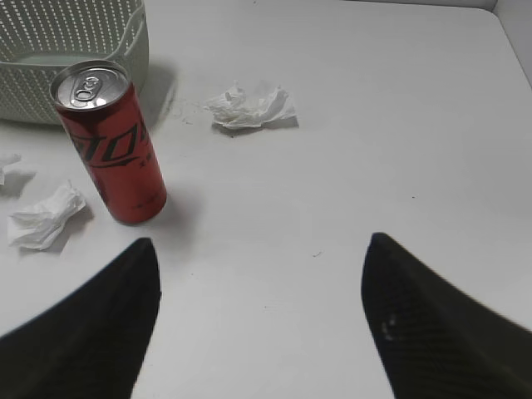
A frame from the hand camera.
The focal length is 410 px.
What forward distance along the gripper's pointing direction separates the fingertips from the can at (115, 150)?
0.194 m
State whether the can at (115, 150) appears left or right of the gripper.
left
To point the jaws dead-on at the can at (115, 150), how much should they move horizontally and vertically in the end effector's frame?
0.108 m to the left, 0.030 m down
